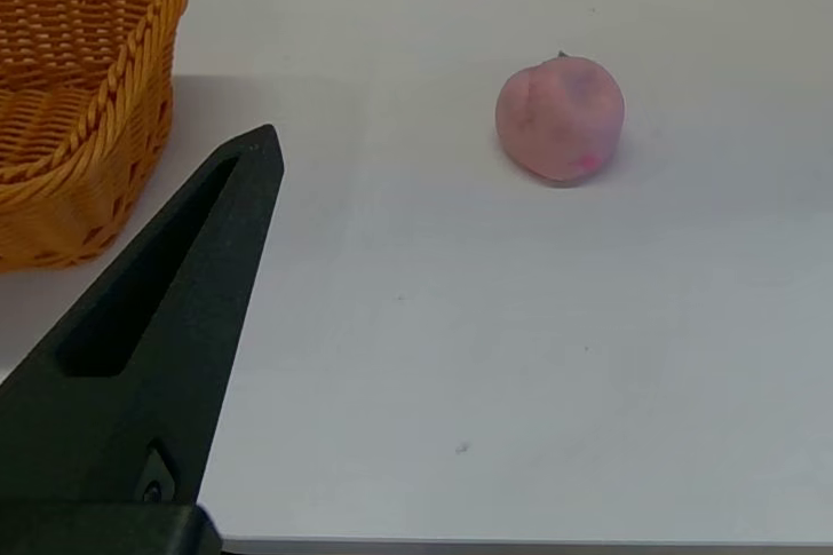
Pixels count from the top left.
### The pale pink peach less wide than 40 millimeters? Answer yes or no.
No

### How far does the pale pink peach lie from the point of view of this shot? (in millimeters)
364 millimeters

